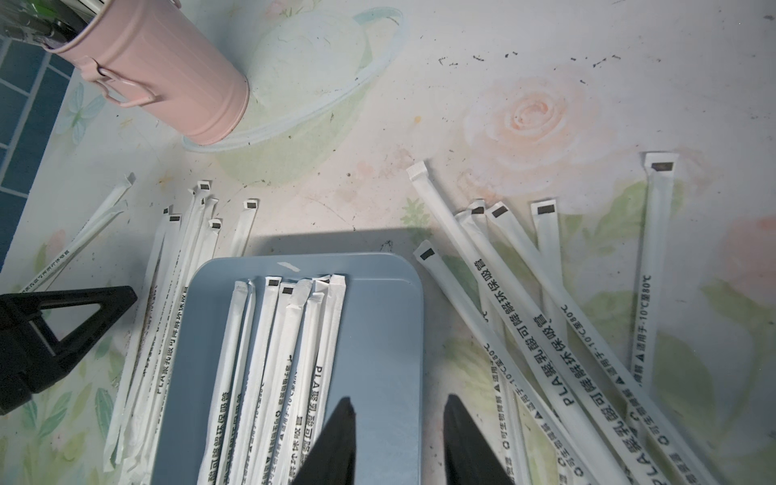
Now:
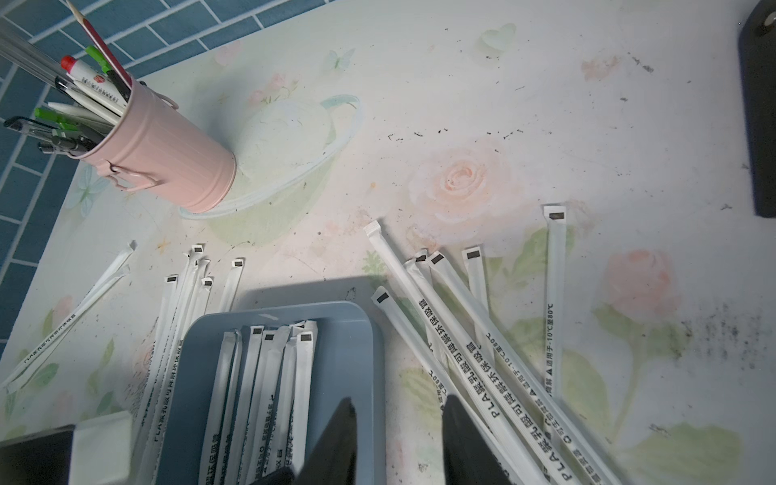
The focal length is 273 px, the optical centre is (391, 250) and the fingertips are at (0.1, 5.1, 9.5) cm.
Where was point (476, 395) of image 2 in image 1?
[544, 377]
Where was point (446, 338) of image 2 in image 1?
[509, 307]
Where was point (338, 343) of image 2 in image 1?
[369, 304]
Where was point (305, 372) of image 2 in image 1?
[330, 333]
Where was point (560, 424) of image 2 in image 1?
[654, 421]
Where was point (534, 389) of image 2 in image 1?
[623, 376]
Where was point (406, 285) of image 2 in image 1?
[458, 241]
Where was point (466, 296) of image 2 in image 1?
[536, 259]
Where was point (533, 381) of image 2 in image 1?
[620, 367]
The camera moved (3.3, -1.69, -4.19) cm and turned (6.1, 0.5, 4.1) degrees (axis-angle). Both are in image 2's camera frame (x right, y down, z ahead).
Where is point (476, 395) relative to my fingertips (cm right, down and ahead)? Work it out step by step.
In image 1: (544, 377)
Lens distortion: small
With the camera's turn undone = (544, 377) rotated by (-6.1, -0.5, -4.1) degrees = (559, 401)
Parallax in x = 559 - 476 = 83 px
Pixels from centre = 559 - 391 = 168 px
Depth = (focal length · move right - pixels from centre · move ahead) / parallax = (273 · 3.3 - 168 · (-4.19)) / 83 = (900.9 - (-703.92)) / 83 = 1604.82 / 83 = 19.3 cm
Right of the camera ≈ 6.0 cm
Down from the camera ≈ 9.5 cm
Offset = (right, down, depth) - fingertips = (6.0, 9.5, 19.3) - (0.1, 5.1, 9.5) = (5.9, 4.4, 9.8) cm
Between the fingers? no
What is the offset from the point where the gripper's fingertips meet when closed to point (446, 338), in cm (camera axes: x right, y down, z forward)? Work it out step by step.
In image 1: (509, 307)
Lens distortion: small
With the camera's turn undone = (509, 307) rotated by (-6.1, -0.5, -4.1) degrees = (514, 329)
Parallax in x = 514 - 446 = 68 px
Pixels from centre = 514 - 391 = 123 px
Depth = (focal length · move right - pixels from centre · move ahead) / parallax = (273 · 3.3 - 123 · (-4.19)) / 68 = (900.9 - (-515.37)) / 68 = 1416.27 / 68 = 20.8 cm
Right of the camera ≈ 4.2 cm
Down from the camera ≈ 6.2 cm
Offset = (right, down, depth) - fingertips = (4.2, 6.2, 20.8) - (0.1, 5.1, 9.5) = (4.1, 1.1, 11.3) cm
Between the fingers? no
